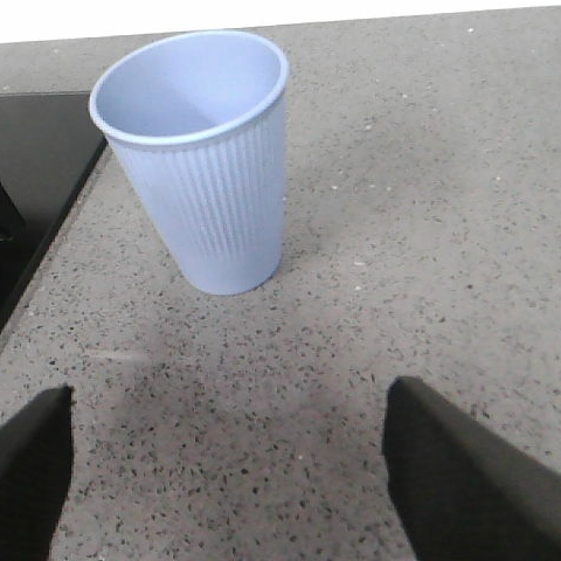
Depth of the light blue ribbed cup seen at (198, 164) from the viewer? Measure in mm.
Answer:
216 mm from the camera.
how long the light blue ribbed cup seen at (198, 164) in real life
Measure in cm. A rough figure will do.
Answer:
11 cm, roughly.
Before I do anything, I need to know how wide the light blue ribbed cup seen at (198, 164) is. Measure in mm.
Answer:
I'd put it at 71 mm.
